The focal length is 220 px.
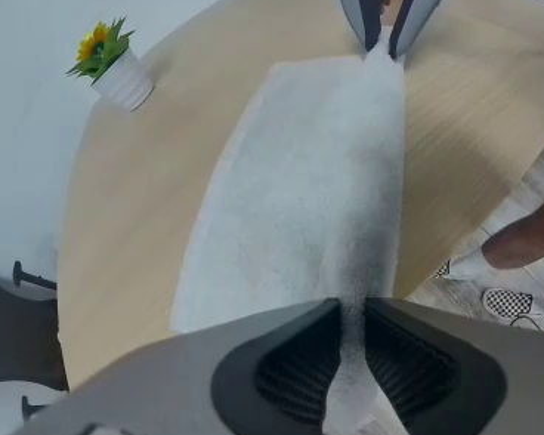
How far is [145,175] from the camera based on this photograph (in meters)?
0.294

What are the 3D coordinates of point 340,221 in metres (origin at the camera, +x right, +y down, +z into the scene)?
(0.044, 0.003, 0.140)

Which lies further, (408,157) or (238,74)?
(238,74)

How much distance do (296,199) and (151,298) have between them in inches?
6.58

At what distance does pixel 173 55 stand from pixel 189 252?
54.6 centimetres

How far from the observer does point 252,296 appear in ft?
0.535

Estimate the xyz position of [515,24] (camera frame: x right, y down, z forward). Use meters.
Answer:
(0.285, -0.248, 0.105)

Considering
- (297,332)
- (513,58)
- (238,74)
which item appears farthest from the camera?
(238,74)

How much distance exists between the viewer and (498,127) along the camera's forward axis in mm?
103

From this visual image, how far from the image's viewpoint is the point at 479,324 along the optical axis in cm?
5.5

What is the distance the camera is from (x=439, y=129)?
12.8 centimetres

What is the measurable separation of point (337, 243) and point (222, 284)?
9.3 centimetres

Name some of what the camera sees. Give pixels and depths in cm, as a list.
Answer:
- cloth (300, 188): 16.3 cm

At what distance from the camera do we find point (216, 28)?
0.446 metres

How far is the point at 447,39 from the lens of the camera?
148 mm

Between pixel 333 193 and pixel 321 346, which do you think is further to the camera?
pixel 333 193

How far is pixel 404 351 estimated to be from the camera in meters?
0.070

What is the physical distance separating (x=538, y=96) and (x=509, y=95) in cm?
3.3
